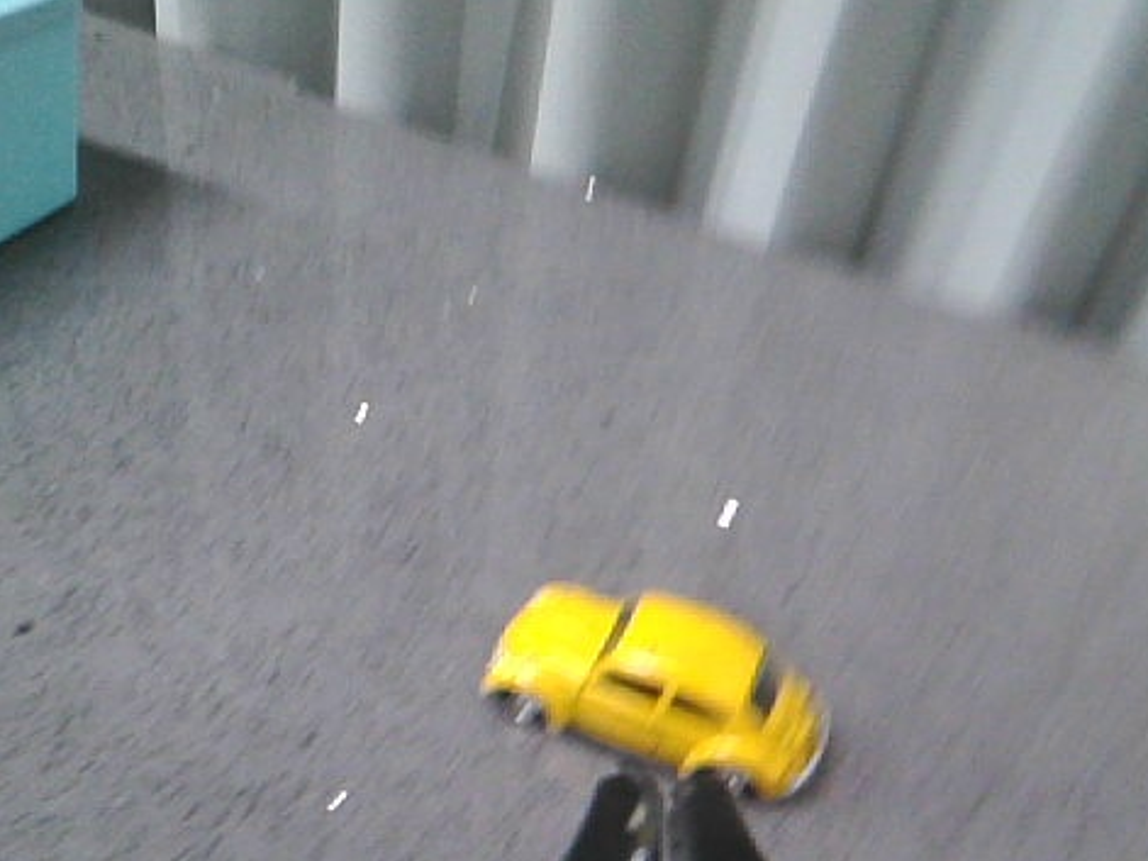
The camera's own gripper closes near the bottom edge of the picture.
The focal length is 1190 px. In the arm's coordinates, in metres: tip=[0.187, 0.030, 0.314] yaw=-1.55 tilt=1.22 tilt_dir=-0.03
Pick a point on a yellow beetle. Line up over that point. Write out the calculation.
Yellow beetle: at (654, 674)
Where the gripper would land: below the image
Error right in the image ≈ 0.023 m
Error up in the image ≈ 0.179 m
Image right, in the arm's axes = (cos(yaw), sin(yaw)) = (cos(-1.55), sin(-1.55)) = (0.021, -1.000)
Image up, in the arm's axes = (-sin(yaw), cos(yaw)) = (1.000, 0.021)
Move = error right × image right + error up × image up = 0.023 × (0.021, -1.000) + 0.179 × (1.000, 0.021) = (0.179, -0.019) m
Target = tip + move = (0.187, 0.030) + (0.179, -0.019) = (0.366, 0.011) m
Distance to move = √(0.179² + (-0.019)²) = 0.180 m
Lined up to begin with (within 0.02 m)? 0.180 ≥ 0.02, so no
